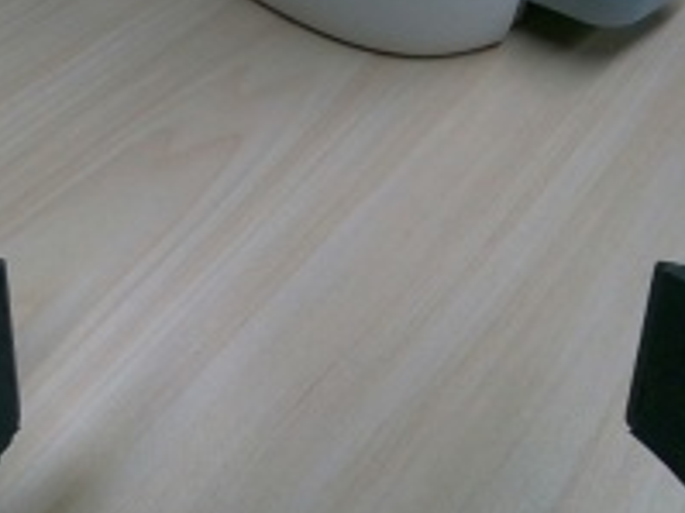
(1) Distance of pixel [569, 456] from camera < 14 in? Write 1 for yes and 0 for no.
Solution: 1
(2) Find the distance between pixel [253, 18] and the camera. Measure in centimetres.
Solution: 28.0 cm
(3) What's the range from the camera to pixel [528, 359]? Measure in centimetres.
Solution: 18.6 cm
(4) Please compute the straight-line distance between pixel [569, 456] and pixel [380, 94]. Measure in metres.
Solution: 0.132 m
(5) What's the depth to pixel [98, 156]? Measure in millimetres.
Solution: 231 mm
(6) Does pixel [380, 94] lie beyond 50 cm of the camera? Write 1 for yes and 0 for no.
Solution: 0
